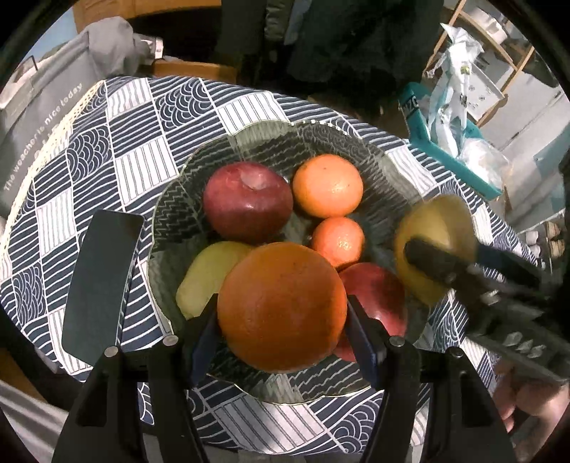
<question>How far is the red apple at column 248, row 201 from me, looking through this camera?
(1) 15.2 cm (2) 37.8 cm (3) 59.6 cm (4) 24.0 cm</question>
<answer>(1) 15.2 cm</answer>
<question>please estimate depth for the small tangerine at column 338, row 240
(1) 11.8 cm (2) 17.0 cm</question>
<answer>(2) 17.0 cm</answer>
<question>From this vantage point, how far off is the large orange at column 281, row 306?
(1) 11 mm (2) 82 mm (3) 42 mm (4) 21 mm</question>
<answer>(2) 82 mm</answer>
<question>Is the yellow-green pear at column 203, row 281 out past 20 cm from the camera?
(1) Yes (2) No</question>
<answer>(2) No</answer>
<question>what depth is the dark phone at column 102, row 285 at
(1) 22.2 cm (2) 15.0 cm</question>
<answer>(2) 15.0 cm</answer>
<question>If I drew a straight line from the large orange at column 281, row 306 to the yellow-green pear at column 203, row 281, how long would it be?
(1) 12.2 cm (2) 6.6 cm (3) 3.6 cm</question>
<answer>(2) 6.6 cm</answer>
